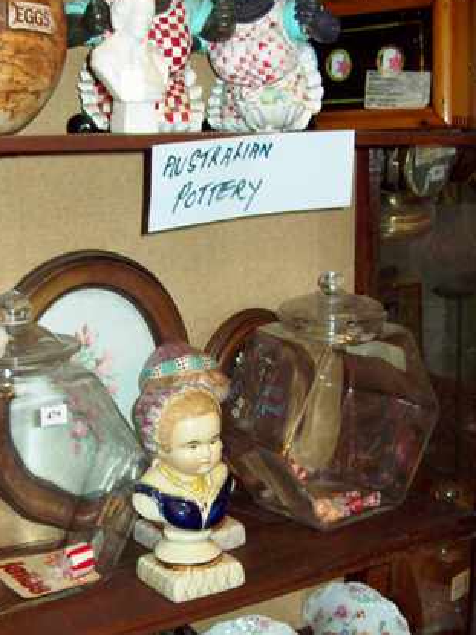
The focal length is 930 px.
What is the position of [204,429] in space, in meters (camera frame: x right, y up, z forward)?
(-0.04, -0.12, 1.02)

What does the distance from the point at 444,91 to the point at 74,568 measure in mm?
691

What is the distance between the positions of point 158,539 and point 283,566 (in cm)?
15

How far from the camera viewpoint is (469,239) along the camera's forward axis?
1194 millimetres

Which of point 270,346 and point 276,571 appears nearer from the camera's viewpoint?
point 276,571

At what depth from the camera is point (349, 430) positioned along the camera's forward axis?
1.26 metres

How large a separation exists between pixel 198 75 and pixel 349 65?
195 millimetres

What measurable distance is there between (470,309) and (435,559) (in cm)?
37

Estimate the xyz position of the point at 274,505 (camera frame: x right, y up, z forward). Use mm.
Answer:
(48, -244, 1200)

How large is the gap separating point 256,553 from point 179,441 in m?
0.19

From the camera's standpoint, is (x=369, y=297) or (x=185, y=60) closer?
(x=185, y=60)

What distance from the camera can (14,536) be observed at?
1066mm

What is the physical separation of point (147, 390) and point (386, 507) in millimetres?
375

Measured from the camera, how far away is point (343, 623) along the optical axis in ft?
4.34

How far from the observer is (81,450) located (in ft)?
3.51

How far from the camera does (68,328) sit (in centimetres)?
114

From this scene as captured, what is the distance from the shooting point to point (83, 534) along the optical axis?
1074mm

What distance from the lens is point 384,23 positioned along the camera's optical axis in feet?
3.76

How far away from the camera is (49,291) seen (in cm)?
111

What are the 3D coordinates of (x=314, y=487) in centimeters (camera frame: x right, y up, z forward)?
(10, -22, 120)

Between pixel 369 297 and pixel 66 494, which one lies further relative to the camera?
pixel 369 297
